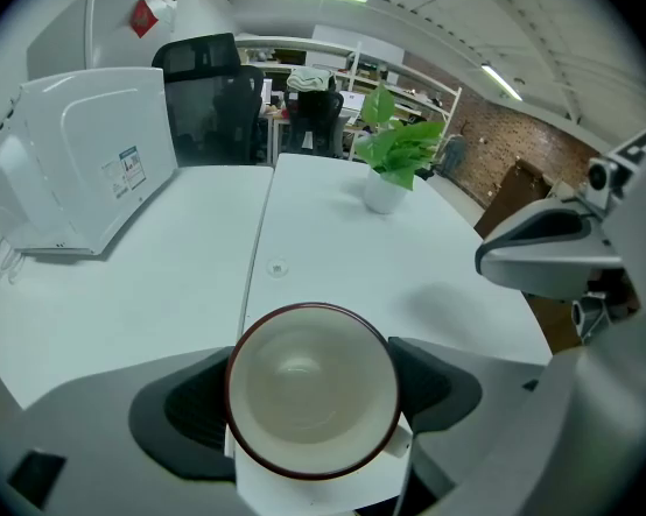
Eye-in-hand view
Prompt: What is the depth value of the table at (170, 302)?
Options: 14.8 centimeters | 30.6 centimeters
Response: 14.8 centimeters

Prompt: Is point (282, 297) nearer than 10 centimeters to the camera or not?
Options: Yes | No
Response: No

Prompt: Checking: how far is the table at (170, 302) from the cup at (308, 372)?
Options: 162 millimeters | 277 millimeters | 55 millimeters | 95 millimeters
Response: 162 millimeters

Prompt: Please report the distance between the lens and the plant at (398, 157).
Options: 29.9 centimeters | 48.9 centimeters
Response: 29.9 centimeters

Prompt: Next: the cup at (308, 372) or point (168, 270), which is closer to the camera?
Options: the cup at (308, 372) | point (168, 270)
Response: the cup at (308, 372)

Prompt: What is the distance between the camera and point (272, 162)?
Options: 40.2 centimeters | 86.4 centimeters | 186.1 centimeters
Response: 186.1 centimeters

